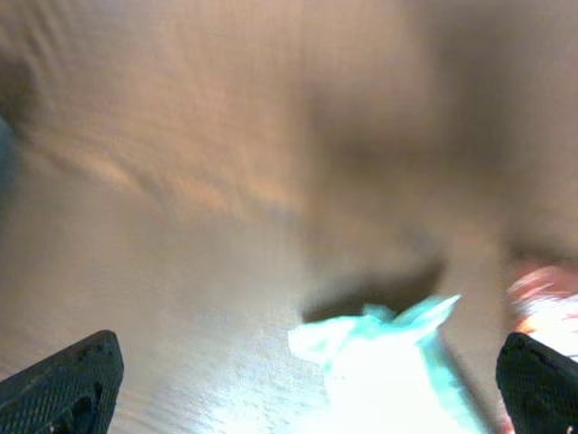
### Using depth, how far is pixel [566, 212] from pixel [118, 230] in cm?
28 cm

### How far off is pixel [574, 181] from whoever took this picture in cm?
22 cm

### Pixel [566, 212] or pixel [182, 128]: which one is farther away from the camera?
pixel [182, 128]

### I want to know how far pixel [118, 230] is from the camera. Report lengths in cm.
26 cm

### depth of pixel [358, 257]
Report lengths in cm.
23 cm

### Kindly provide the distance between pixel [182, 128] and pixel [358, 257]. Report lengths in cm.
14 cm

